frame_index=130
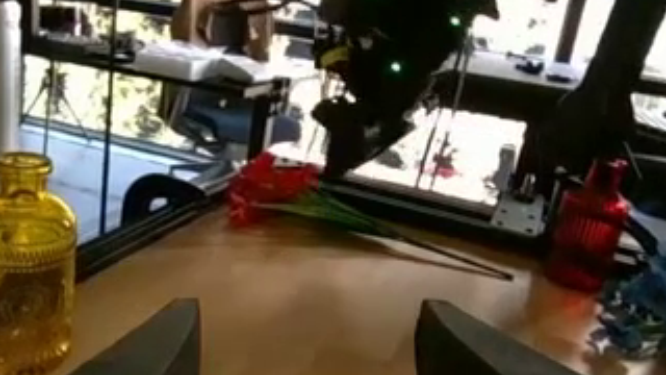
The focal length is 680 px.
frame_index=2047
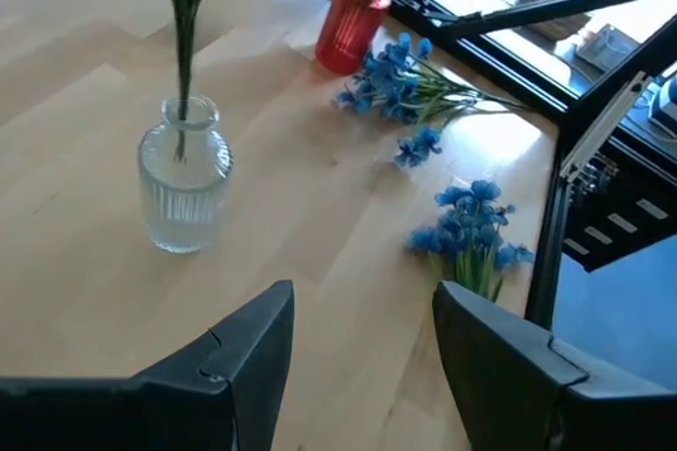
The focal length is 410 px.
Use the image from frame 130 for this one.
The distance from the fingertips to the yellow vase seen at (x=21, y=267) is 29.8 centimetres.
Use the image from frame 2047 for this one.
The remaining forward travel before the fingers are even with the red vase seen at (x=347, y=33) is 40.7 centimetres.
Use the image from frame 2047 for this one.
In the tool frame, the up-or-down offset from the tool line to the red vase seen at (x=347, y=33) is 10.4 centimetres up.
